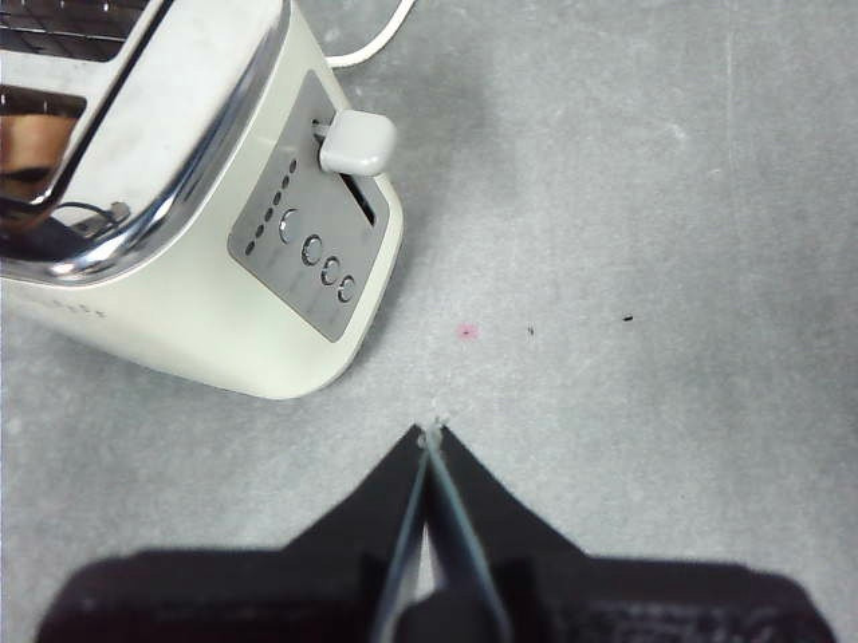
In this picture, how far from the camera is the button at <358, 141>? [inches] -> Looks like 9.6 inches.
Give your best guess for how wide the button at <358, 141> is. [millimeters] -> The button at <358, 141>: about 29 millimeters.
